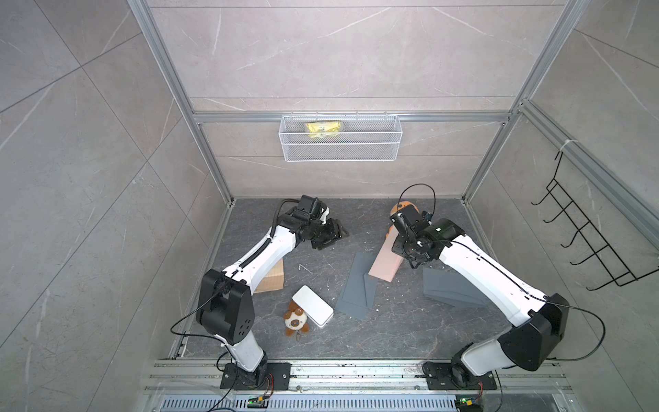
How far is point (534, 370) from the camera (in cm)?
43.8
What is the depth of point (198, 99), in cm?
90.6
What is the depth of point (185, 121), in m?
0.926
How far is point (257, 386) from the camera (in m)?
0.671
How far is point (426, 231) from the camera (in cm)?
53.7
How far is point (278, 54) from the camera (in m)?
0.787
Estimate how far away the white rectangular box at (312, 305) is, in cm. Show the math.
Edge pixels: (296, 289), (329, 321)
True size ≈ 15.5 cm
Size in pixels = √((329 - 296)² + (321 - 289)²) = 46 px
Focal length ≈ 250 px
Depth = focal length × true size / size in pixels = 250 × 15.5 / 46 = 84.2 cm
